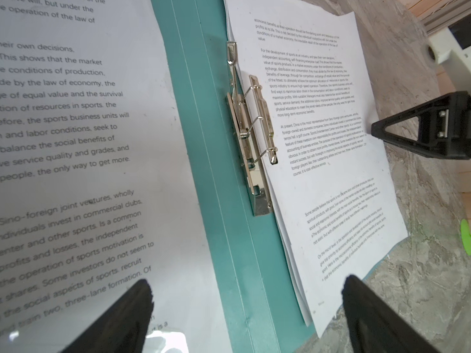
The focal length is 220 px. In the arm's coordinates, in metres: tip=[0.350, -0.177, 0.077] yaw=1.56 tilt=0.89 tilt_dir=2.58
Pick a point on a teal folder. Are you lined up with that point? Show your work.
Teal folder: pixel (267, 327)
Spot straight below the gripper: (193, 266)
Gap right in the image ≈ 0.063 m
Gap up in the image ≈ -0.047 m
Image right, in the arm's axes = (cos(yaw), sin(yaw)) = (cos(1.56), sin(1.56)) = (0.011, 1.000)
Image up, in the arm's axes = (-sin(yaw), cos(yaw)) = (-1.000, 0.011)
Move = gap right · image right + gap up · image up = 0.063 · (0.011, 1.000) + (-0.047) · (-1.000, 0.011) = (0.048, 0.062) m
Target = tip + move = (0.350, -0.177) + (0.048, 0.062) = (0.398, -0.115) m
Length of the move = √(0.048² + 0.062²) = 0.078 m
Lined up (within 0.02 m)? 0.078 ≥ 0.02, so no
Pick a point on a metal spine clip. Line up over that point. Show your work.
Metal spine clip: pixel (236, 99)
Spot straight below the gripper: (193, 266)
Gap right in the image ≈ 0.028 m
Gap up in the image ≈ 0.121 m
Image right, in the arm's axes = (cos(yaw), sin(yaw)) = (cos(1.56), sin(1.56)) = (0.011, 1.000)
Image up, in the arm's axes = (-sin(yaw), cos(yaw)) = (-1.000, 0.011)
Move = gap right · image right + gap up · image up = 0.028 · (0.011, 1.000) + 0.121 · (-1.000, 0.011) = (-0.121, 0.029) m
Target = tip + move = (0.350, -0.177) + (-0.121, 0.029) = (0.229, -0.148) m
Length of the move = √((-0.121)² + 0.029²) = 0.124 m
Lined up to begin with (within 0.02 m)? 0.124 ≥ 0.02, so no
